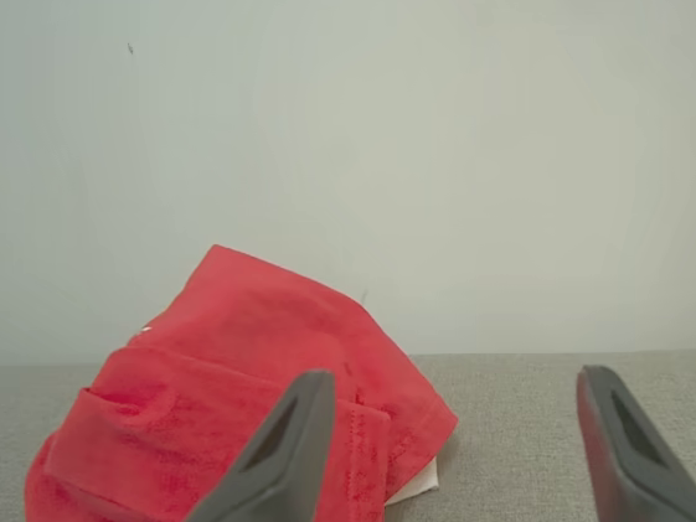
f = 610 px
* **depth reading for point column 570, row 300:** 598 millimetres.
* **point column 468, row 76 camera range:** 580 millimetres.
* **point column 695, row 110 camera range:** 536 millimetres.
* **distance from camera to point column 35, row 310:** 744 millimetres.
